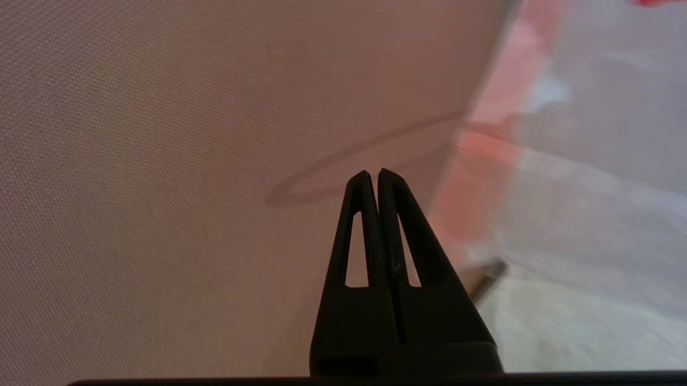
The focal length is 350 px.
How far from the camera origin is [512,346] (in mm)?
537

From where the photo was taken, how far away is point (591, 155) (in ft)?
1.210

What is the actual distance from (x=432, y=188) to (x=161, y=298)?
0.755ft

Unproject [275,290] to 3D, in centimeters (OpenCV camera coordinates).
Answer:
(-4.1, 5.7, 21.3)

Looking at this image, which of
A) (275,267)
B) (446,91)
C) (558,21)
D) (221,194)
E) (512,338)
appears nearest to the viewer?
(221,194)

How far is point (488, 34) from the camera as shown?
30.3 cm

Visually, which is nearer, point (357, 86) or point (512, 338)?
point (357, 86)

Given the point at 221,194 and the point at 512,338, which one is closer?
the point at 221,194

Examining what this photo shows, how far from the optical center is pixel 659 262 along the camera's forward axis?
35.9cm

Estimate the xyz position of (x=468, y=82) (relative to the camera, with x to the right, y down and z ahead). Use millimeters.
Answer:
(109, -100, 302)

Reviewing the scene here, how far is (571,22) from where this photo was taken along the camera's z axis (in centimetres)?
33.7

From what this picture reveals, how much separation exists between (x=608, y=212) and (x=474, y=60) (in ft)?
0.775

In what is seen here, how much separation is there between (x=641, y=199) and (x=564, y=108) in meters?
0.120

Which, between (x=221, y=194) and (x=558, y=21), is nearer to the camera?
(x=221, y=194)

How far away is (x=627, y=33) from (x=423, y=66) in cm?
21.4

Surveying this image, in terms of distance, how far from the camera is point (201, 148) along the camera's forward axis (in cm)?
15.7

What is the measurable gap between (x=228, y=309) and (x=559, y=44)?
39.1 centimetres

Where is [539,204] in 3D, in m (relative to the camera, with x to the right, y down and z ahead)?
(0.244, 0.009, 0.429)

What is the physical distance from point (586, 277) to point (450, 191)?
0.234 metres

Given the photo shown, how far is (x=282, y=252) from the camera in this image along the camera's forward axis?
0.207m

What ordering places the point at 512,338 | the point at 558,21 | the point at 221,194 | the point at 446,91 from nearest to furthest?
the point at 221,194
the point at 446,91
the point at 558,21
the point at 512,338

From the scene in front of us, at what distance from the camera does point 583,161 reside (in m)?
0.376

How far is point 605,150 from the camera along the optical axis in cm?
35.8
